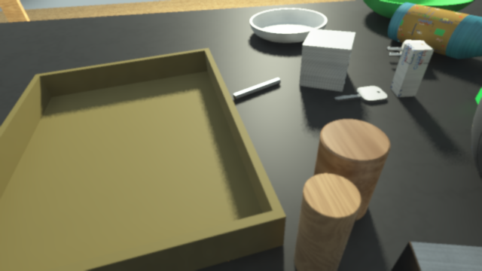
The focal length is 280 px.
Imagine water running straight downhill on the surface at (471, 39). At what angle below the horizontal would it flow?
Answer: 74 deg
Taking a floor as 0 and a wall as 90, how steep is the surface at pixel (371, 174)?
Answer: 90 deg
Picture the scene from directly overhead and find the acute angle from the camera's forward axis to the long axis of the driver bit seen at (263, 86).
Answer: 61 deg
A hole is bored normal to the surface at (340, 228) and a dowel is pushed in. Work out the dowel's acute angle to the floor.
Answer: 0 deg
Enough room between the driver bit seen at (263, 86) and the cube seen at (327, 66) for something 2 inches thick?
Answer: No
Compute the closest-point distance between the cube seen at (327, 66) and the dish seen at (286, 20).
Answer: 3 inches
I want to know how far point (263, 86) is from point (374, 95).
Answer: 5 inches
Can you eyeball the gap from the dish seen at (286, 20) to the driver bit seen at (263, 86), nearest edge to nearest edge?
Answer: 4 inches
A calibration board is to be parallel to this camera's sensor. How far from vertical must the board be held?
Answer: 40 deg
